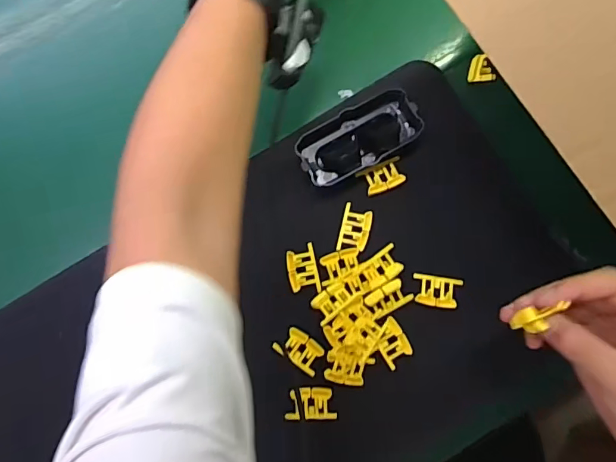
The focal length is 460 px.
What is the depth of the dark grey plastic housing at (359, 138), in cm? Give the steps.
Endpoints: (300, 165), (417, 109)
True span ≈ 11.8 cm
Span in pixels = √((417 - 300)² + (165 - 109)²) = 130 px
Distance = focal length · true span / span in pixels = 460 · 11.8 / 130 = 41.8 cm
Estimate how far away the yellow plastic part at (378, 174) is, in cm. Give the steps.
Endpoints: (356, 176), (400, 157)
True span ≈ 4.3 cm
Span in pixels = √((400 - 356)² + (176 - 157)²) = 48 px
Distance = focal length · true span / span in pixels = 460 · 4.3 / 48 = 41.2 cm
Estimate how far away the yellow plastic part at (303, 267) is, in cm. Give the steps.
Endpoints: (308, 242), (319, 292)
True span ≈ 4.6 cm
Span in pixels = √((319 - 308)² + (292 - 242)²) = 51 px
Distance = focal length · true span / span in pixels = 460 · 4.6 / 51 = 41.5 cm
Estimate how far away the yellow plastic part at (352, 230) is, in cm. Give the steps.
Endpoints: (350, 202), (337, 251)
True span ≈ 4.6 cm
Span in pixels = √((350 - 337)² + (251 - 202)²) = 51 px
Distance = focal length · true span / span in pixels = 460 · 4.6 / 51 = 41.5 cm
